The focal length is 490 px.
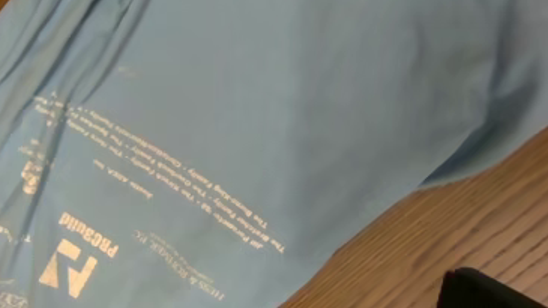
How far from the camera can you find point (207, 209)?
376mm

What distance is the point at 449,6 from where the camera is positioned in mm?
320

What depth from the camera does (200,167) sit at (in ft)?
1.21

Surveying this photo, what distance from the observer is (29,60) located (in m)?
0.37

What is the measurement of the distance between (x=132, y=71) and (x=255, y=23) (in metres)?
0.10

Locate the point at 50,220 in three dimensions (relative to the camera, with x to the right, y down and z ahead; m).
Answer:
(-0.190, 0.057, 0.398)

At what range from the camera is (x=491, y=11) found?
0.32 m

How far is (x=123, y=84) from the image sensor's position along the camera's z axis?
36.1 centimetres

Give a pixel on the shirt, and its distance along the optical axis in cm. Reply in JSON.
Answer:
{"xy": [258, 71], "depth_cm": 34.6}

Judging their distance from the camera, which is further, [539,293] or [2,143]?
[2,143]

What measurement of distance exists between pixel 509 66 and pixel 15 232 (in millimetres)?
401

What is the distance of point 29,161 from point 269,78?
0.21 m

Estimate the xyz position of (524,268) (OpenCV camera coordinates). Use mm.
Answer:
(166, 75, 356)

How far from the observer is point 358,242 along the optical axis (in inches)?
14.49

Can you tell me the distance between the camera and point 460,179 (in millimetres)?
347

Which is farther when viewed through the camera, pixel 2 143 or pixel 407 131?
pixel 2 143

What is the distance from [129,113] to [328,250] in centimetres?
18.1
